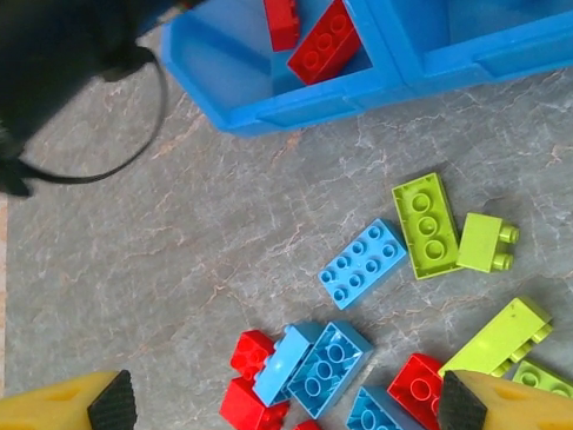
Can you tell how far the spot at pixel (506,20) is from the camera?
(A) 11.4 in (B) 6.3 in (C) 1.9 in (D) 3.5 in
A
Identify the one closer to the camera: the spot at pixel (97,396) or the spot at pixel (438,129).
(A) the spot at pixel (438,129) (B) the spot at pixel (97,396)
B
Of the spot at pixel (217,99) and the spot at pixel (413,60), which is a longer way from the camera?
(A) the spot at pixel (413,60) (B) the spot at pixel (217,99)
B
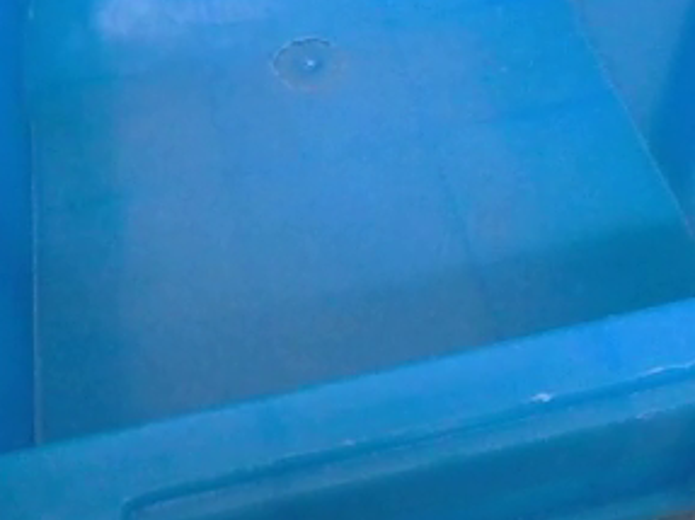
Can you tell how far the spot at pixel (223,230) is from the camera?
(A) 7.4 in (B) 3.7 in
A
Identify the one closer to the camera: the spot at pixel (328,477) or the spot at pixel (182,286).
(A) the spot at pixel (328,477) (B) the spot at pixel (182,286)
A
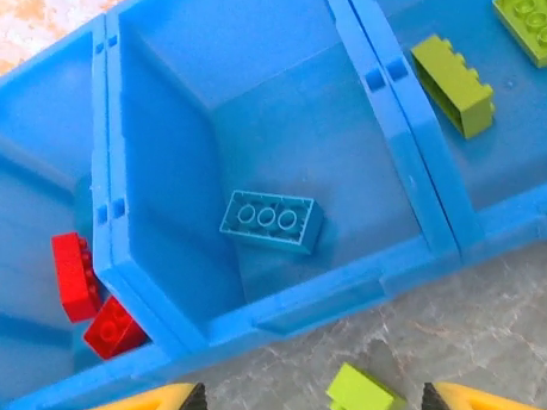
Can you tell how far the spot at pixel (73,302) is from the camera?
(A) 23.7 in (B) 7.8 in (C) 13.6 in (D) 41.3 in
C
Identify the one closer to the camera: the spot at pixel (447,293) or the spot at pixel (379,159).
(A) the spot at pixel (379,159) (B) the spot at pixel (447,293)
B
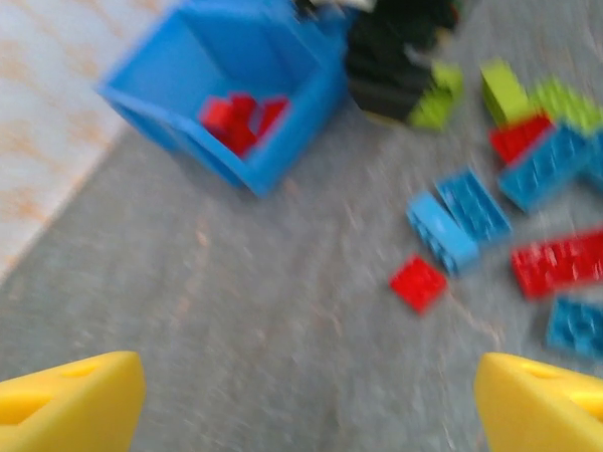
Can you tell how far the spot at pixel (102,36) is from the camera?
(A) 101.4 in (B) 61.4 in (C) 22.5 in (D) 37.1 in
C
Identify the one closer to the camera: the spot at pixel (270,324) or the spot at pixel (540,185).
(A) the spot at pixel (270,324) (B) the spot at pixel (540,185)
B
